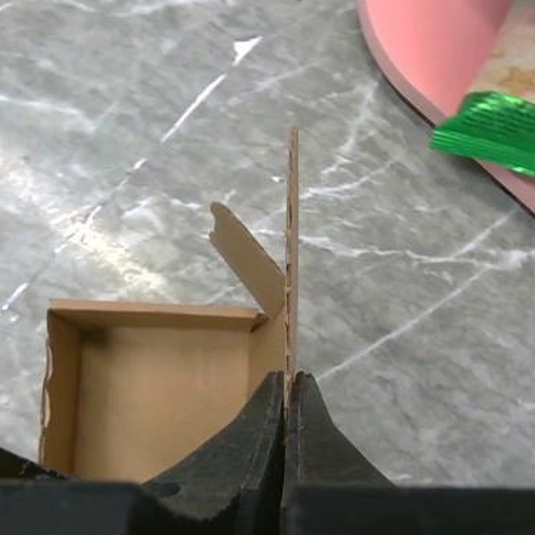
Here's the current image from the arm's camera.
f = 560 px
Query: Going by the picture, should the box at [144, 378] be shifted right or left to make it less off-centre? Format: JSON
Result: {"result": "right"}
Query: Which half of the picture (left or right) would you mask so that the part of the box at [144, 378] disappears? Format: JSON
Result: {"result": "left"}
